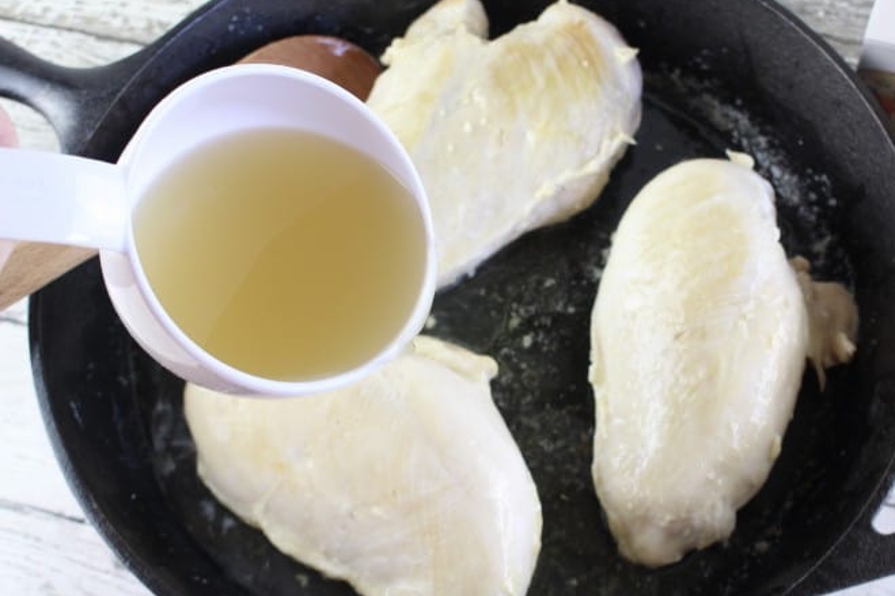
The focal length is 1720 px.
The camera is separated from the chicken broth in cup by 19.4 inches.
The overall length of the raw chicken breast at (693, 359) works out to 5.2 inches.
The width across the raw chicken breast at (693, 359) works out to 2.7 inches.
